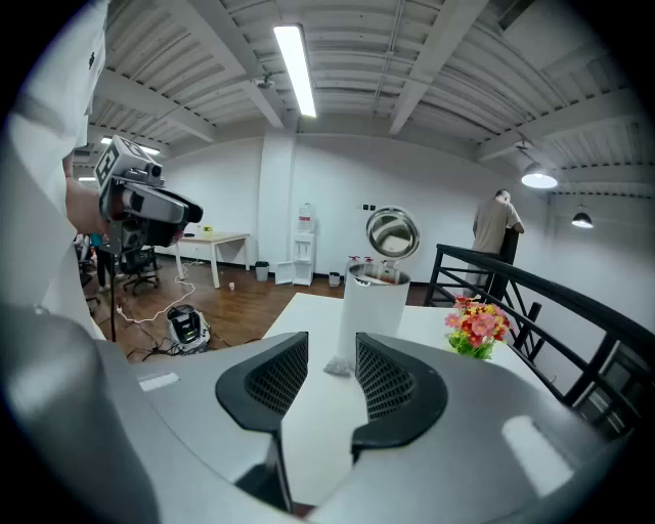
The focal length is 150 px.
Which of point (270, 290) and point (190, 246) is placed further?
point (190, 246)

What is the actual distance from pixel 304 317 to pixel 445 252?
1397 millimetres

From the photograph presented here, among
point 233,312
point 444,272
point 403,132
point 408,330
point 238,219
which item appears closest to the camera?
point 408,330

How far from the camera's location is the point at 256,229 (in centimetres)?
281.0

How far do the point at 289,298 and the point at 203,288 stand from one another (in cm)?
142.2

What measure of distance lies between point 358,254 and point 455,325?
99.04 inches

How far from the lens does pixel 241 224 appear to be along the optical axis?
110.29 inches

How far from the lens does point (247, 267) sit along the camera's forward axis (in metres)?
2.964

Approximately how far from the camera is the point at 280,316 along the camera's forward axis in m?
0.488

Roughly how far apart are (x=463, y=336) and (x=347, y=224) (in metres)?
2.519

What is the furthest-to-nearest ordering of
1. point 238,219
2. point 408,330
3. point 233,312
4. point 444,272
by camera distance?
point 238,219, point 233,312, point 444,272, point 408,330

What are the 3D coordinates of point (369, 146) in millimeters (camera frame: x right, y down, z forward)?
(702, -1925, 2263)

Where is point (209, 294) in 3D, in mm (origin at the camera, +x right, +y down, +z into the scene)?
(-1735, 510, 1889)

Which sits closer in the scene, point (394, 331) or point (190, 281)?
point (394, 331)

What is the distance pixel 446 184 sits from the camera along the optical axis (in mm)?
2252

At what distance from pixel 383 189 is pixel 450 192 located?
132.0cm

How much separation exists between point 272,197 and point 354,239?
5.258 ft

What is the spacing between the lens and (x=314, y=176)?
8.146ft

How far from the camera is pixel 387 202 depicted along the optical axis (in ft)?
8.093

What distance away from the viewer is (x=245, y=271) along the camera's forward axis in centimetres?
289.7

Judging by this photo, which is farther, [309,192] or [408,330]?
[309,192]

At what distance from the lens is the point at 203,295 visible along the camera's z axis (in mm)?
1834

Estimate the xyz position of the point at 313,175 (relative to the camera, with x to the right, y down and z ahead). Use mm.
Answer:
(-264, -1449, 2479)
